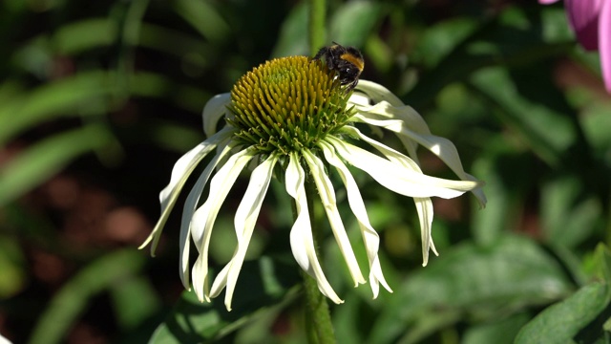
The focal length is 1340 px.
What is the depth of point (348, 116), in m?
0.378
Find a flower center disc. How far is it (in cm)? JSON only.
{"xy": [287, 105], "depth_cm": 37.8}
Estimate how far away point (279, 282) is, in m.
0.389
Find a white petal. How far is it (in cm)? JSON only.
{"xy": [362, 221], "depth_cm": 33.6}
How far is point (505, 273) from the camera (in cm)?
45.1
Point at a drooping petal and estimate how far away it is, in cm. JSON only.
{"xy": [244, 226], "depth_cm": 34.0}
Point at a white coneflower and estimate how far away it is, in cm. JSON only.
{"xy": [303, 151], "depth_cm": 36.7}
